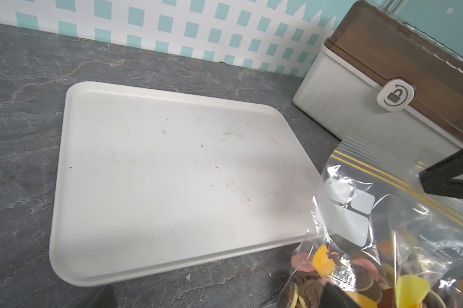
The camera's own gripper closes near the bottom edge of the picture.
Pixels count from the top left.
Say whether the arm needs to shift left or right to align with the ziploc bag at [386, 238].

The answer is right.

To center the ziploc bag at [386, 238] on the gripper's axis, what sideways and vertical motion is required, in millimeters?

To center the ziploc bag at [386, 238] on the tool axis, the gripper moves 174 millimeters right and 78 millimeters down.

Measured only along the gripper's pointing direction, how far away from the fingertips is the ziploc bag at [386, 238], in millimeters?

I'd say 118 millimeters.

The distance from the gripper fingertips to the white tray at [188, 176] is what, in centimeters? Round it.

The fingertips are 22 centimeters from the white tray at [188, 176].

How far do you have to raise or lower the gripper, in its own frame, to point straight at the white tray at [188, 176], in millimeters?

The up/down move of the end effector in its own frame that lines it up with the white tray at [188, 176] is 62 millimeters down.

